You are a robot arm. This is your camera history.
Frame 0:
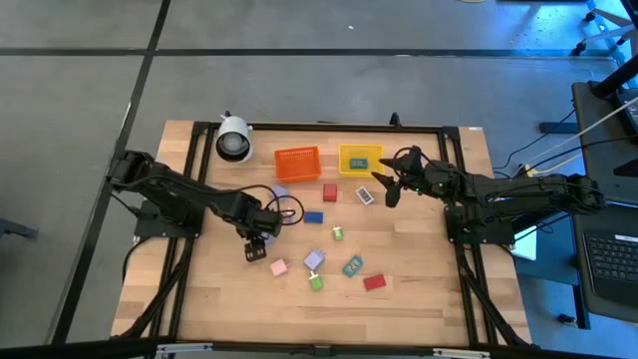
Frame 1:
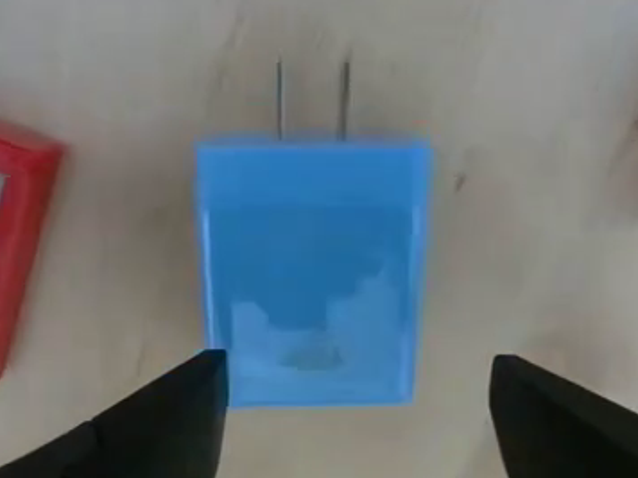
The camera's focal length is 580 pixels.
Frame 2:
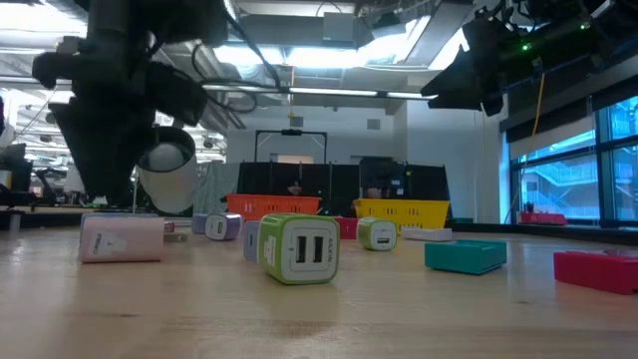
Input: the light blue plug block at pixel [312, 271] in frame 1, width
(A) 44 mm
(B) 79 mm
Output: A
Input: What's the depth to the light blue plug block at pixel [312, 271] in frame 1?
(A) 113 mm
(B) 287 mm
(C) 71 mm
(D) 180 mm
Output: A
